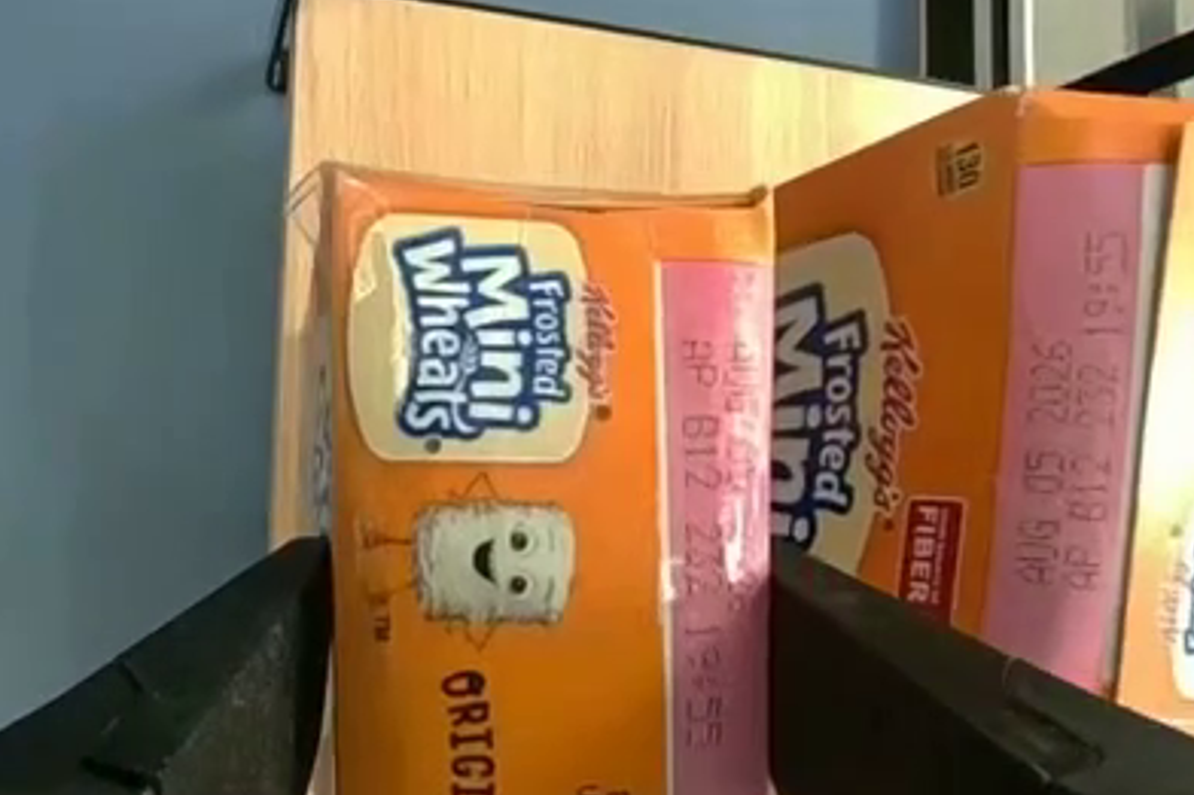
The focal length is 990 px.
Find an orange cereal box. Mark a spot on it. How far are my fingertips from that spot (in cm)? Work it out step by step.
Where the fingertips would meet: pixel (555, 591), depth ≈ 10.9 cm
Orange cereal box: pixel (543, 345), depth ≈ 8.8 cm
Forward = object depth - fingertip depth = 8.8 - 10.9 = -2.1 cm
Right of the fingertips ≈ -0.3 cm
Down from the fingertips ≈ -2.5 cm
Straight-line distance = √(forward² + right² + down²) = √((-2.1)² + (-0.3)² + (-2.5)²) = 3.3 cm
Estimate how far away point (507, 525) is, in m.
0.086
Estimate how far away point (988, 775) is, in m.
0.063
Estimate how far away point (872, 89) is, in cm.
24.4
